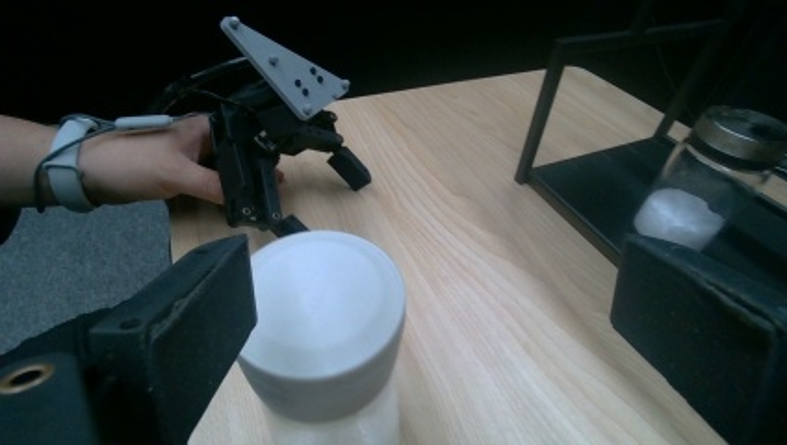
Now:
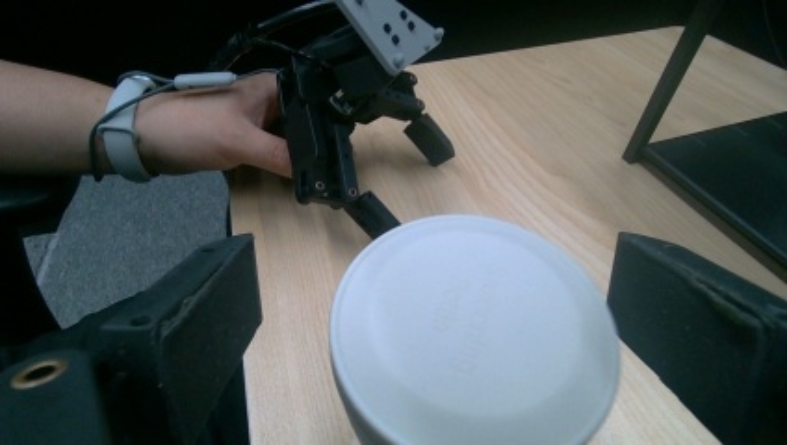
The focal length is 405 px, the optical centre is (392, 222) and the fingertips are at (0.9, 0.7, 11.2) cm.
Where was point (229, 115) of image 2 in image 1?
[167, 152]
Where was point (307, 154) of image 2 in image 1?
[235, 185]
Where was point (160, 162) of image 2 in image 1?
[103, 194]
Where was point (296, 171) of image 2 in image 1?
[226, 199]
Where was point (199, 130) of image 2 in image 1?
[139, 165]
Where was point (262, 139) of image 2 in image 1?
[197, 172]
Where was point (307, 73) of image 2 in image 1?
[234, 116]
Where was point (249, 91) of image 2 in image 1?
[185, 131]
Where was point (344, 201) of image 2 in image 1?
[269, 223]
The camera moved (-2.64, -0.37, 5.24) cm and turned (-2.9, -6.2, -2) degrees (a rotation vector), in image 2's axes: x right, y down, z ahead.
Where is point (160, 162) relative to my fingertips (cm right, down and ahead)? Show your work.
Match in image 1: (103, 194)
Lens distortion: small
With the camera's turn undone = (103, 194) rotated by (2.9, 6.2, 2) degrees = (165, 167)
Shift in x = 165 − 160 = 5 px, too small to triangulate
Depth ≈ 28.5 cm
Right of the camera ≈ -16.5 cm
Down from the camera ≈ -4.3 cm
From the fingertips = (right, down, depth) − fingertips = (-16.5, -4.3, 28.5) − (0.9, 0.7, 11.2) = (-17.4, -5.0, 17.3) cm
Is that point where the fingertips would close? no
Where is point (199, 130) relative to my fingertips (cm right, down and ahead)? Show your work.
Match in image 1: (139, 165)
Lens distortion: small
With the camera's turn undone = (139, 165) rotated by (2.9, 6.2, 2) degrees = (197, 140)
Shift in y = 140 − 130 = 10 px
Pixels from centre = 140 − 222 = -82 px
Depth = (focal length × move down − pixels from centre × move ahead) ÷ shift = (405 × (-0.37) − (-82) × 5.24) ÷ 10 = (-149.85 − (-429.68)) ÷ 10 = 279.83 ÷ 10 = 28.0 cm
Right of the camera ≈ -13.5 cm
Down from the camera ≈ -6.4 cm
From the fingertips = (right, down, depth) − fingertips = (-13.5, -6.4, 28.0) − (0.9, 0.7, 11.2) = (-14.4, -7.1, 16.8) cm
Is that point where the fingertips would close? no
